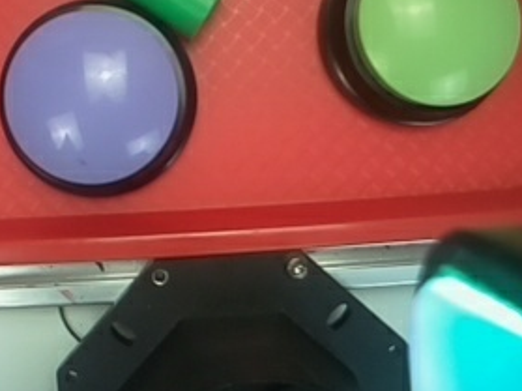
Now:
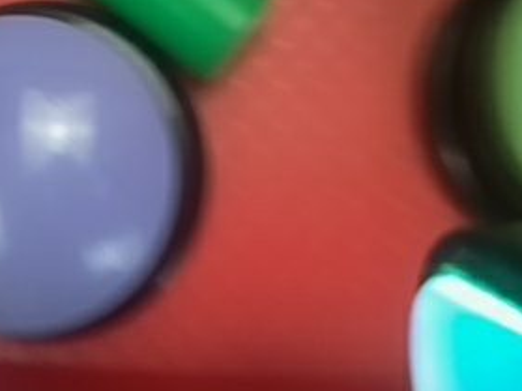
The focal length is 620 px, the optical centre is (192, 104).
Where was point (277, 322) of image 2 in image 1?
[247, 179]
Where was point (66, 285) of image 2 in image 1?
[126, 155]
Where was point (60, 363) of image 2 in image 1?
[120, 214]
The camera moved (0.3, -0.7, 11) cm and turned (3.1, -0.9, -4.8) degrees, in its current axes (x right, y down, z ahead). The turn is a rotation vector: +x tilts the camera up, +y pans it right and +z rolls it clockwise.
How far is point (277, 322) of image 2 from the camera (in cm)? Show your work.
Match in image 1: (247, 179)
Lens distortion: small
Corrected for the turn = (247, 179) rotated by (-3.1, 0.9, 4.8) degrees = (249, 218)
Shift in y = 218 - 322 = -104 px
Pixels from centre = 218 - 104 = 114 px
Depth = (focal length * move down - pixels from centre * move ahead) / shift = (620 * (-0.7) - 114 * 11) / (-104) = (-434 - 1254) / (-104) = -1688 / (-104) = 16.2 cm
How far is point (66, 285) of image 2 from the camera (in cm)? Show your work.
Match in image 1: (126, 155)
Lens distortion: small
Corrected for the turn = (126, 155) rotated by (-3.1, 0.9, 4.8) degrees = (130, 183)
Shift in y = 183 - 285 = -102 px
Pixels from centre = 183 - 104 = 79 px
Depth = (focal length * move down - pixels from centre * move ahead) / shift = (620 * (-0.7) - 79 * 11) / (-102) = (-434 - 869) / (-102) = -1303 / (-102) = 12.8 cm
